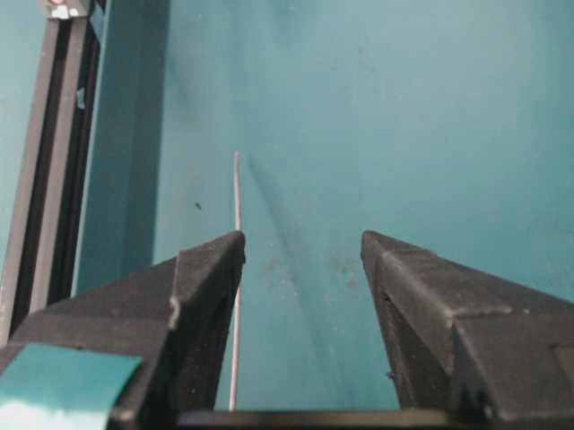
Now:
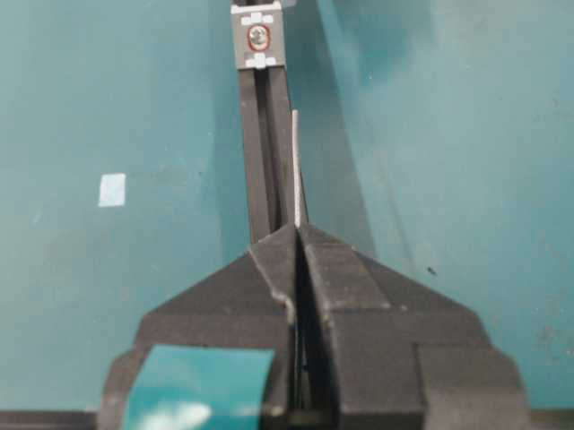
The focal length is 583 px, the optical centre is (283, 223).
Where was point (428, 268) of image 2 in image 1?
[196, 203]
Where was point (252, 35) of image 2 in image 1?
out of view
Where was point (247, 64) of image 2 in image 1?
[53, 14]
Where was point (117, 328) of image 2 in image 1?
out of view
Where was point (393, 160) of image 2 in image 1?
[196, 102]
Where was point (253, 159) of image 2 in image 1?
[37, 109]
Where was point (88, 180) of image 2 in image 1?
out of view
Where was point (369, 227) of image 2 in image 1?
[158, 163]
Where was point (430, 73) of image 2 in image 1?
[254, 14]
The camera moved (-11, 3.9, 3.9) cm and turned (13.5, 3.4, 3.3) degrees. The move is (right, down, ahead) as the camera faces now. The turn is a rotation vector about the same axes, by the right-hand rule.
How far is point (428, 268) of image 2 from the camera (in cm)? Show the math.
Match in image 1: (196, 203)
Lens distortion: small
Without the rotation = (196, 203) rotated by (-13.5, -3.4, -3.3) degrees = (161, 349)
Disparity in x = 161 - 428 = -267 px
Pixels from centre = 161 - 283 = -122 px
Depth = (focal length * move right - pixels from centre * move ahead) / disparity = (583 * (-11) - (-122) * 3.9) / (-267) = (-6413 - (-475.8)) / (-267) = -5937.2 / (-267) = 22.2 cm
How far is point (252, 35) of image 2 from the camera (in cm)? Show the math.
Match in image 1: out of view, so can't triangulate
Depth by eye ≈ 22.4 cm
